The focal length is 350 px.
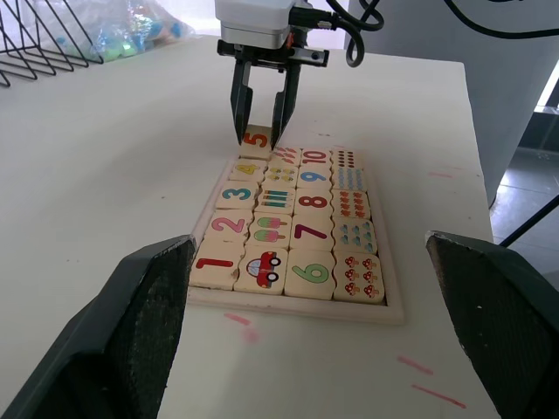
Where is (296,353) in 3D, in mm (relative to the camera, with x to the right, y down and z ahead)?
(9, 70, 165)

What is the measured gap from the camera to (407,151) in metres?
0.346

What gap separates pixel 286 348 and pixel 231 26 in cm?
20.6

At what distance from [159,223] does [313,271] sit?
11.1 cm

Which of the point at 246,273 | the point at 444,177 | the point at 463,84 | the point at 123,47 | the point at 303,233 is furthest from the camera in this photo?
the point at 123,47

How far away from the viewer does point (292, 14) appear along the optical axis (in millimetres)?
246

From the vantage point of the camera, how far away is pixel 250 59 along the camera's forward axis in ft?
0.968

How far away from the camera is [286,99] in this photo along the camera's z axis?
12.48 inches

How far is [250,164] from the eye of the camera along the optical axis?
30.3 centimetres

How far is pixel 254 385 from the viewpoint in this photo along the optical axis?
0.151 meters

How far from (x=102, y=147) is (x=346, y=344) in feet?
0.936

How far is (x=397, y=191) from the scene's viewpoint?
285 millimetres

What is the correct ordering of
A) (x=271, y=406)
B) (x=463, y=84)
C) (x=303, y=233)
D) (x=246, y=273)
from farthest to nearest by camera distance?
(x=463, y=84) → (x=303, y=233) → (x=246, y=273) → (x=271, y=406)

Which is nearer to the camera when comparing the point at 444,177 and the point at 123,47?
the point at 444,177

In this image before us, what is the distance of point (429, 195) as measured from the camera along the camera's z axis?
283 millimetres

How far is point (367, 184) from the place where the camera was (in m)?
0.288

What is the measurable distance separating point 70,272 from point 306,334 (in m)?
0.139

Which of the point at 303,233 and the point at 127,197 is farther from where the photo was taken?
the point at 127,197

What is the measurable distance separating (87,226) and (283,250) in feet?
0.439

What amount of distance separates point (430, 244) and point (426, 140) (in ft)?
0.997

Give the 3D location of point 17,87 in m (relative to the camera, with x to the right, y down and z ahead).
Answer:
(-0.348, -0.161, 0.461)

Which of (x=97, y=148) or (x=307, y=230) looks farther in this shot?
(x=97, y=148)

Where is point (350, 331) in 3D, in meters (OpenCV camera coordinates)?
(0.037, 0.063, 0.176)
